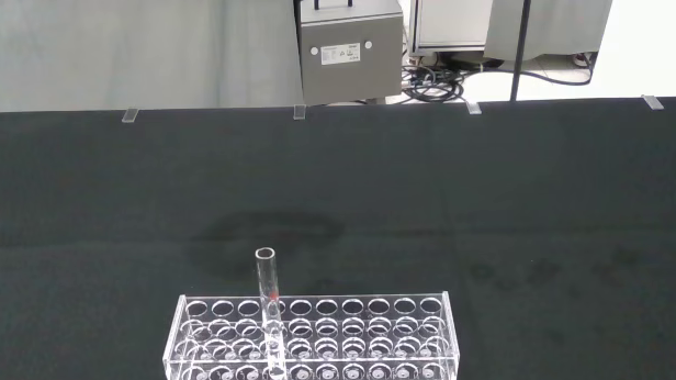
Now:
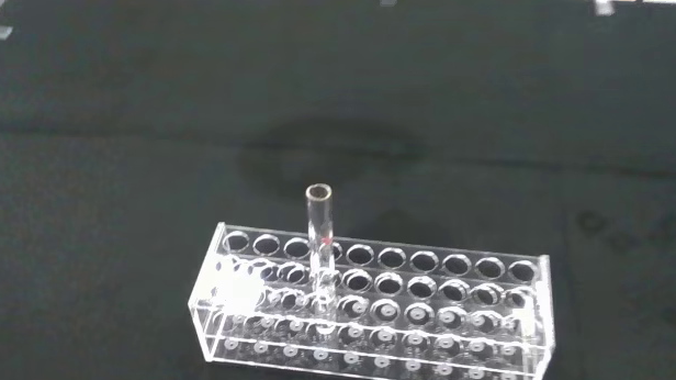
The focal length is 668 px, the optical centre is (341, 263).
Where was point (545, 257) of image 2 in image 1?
[446, 293]
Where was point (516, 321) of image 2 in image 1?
[430, 347]
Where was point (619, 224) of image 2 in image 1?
[503, 270]
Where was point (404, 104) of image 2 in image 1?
[321, 195]
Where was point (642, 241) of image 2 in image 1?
[523, 281]
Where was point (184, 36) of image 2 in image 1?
[125, 157]
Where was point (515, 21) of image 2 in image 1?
[403, 125]
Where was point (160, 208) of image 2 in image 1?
[121, 296]
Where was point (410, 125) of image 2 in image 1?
[328, 211]
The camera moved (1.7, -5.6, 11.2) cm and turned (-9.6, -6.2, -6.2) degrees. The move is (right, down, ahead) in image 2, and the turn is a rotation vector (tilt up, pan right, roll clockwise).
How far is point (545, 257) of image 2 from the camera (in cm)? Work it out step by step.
In image 1: (446, 293)
Lens distortion: small
With the camera's turn undone = (446, 293) rotated by (9.6, 6.2, 6.2) degrees = (525, 196)
Disparity in y = 196 - 257 = -61 px
Pixels from centre = 196 - 263 = -67 px
Depth = (focal length * move down - pixels from centre * move ahead) / disparity = (668 * (-5.6) - (-67) * 11.2) / (-61) = (-3740.8 - (-750.4)) / (-61) = -2990.4 / (-61) = 49.0 cm
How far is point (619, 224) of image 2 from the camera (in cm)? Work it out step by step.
In image 1: (503, 270)
Lens distortion: small
With the camera's turn undone = (503, 270) rotated by (9.6, 6.2, 6.2) degrees = (588, 178)
Disparity in y = 178 - 224 = -46 px
Pixels from centre = 178 - 263 = -85 px
Depth = (focal length * move down - pixels from centre * move ahead) / disparity = (668 * (-5.6) - (-85) * 11.2) / (-46) = (-3740.8 - (-952)) / (-46) = -2788.8 / (-46) = 60.6 cm
